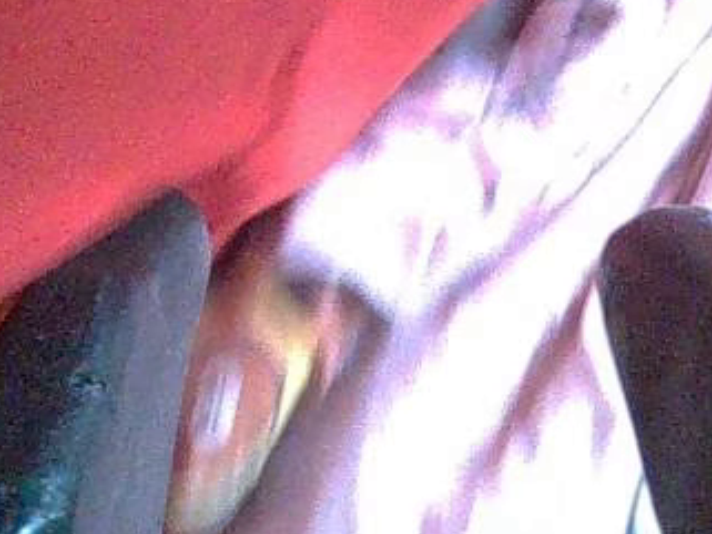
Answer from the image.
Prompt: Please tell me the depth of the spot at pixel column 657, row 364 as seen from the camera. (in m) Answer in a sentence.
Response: The depth is 0.091 m.

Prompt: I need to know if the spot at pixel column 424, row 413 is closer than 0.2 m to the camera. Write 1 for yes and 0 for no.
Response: 0

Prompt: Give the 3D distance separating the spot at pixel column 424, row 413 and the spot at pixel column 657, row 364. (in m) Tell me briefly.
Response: roughly 0.180 m

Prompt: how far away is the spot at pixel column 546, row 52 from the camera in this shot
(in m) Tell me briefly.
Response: 0.289 m, roughly.

